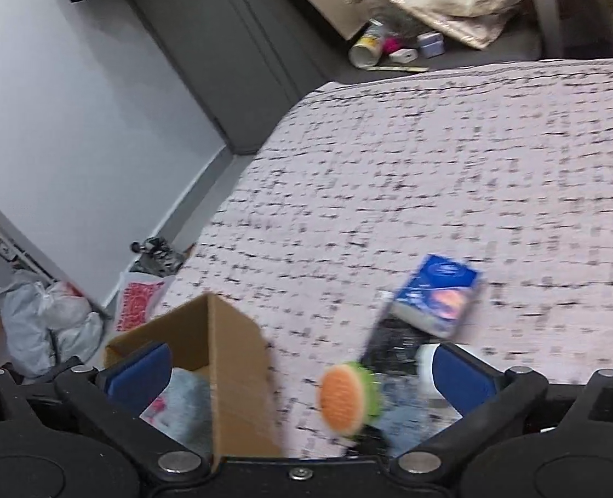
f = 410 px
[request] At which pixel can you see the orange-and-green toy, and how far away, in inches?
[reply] (347, 400), 11.8 inches
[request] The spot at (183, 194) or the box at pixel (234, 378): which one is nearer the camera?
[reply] box at pixel (234, 378)
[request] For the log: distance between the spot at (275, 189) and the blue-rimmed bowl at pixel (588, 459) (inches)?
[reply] can't see any blue-rimmed bowl
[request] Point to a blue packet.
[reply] (437, 293)
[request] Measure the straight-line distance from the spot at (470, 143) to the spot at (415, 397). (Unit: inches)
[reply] 12.9
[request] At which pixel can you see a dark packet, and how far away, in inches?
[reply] (393, 342), 12.6 inches
